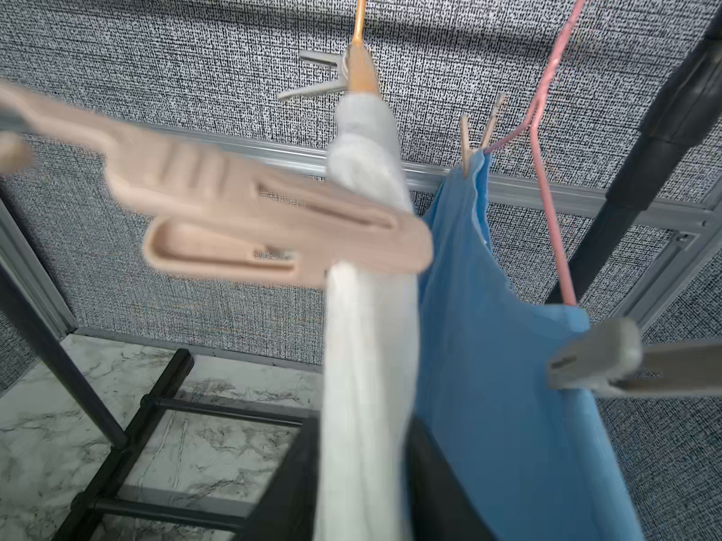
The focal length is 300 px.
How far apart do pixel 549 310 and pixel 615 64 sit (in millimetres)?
388

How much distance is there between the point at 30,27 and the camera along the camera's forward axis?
40.8cm

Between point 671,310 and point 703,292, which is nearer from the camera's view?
point 703,292

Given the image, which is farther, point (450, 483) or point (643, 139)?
point (643, 139)

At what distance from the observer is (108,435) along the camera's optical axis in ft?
1.637

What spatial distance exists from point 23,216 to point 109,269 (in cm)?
17.6

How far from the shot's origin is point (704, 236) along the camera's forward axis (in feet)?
1.405

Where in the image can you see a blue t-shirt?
[502,352]

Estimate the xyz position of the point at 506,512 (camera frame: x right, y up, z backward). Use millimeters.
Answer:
(59, -92, -125)

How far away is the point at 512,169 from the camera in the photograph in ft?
1.439

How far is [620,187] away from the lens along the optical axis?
0.208 m

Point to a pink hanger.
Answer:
(551,225)

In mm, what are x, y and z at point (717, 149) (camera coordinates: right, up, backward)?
(471, 149, -390)

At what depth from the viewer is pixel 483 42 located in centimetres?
35.2

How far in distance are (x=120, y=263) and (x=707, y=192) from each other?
3.404 ft

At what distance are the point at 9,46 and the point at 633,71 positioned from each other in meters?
0.836

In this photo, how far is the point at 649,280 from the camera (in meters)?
0.496

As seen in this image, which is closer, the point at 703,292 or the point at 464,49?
the point at 464,49

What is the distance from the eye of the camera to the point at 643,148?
0.632 feet

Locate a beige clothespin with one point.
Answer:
(269, 225)
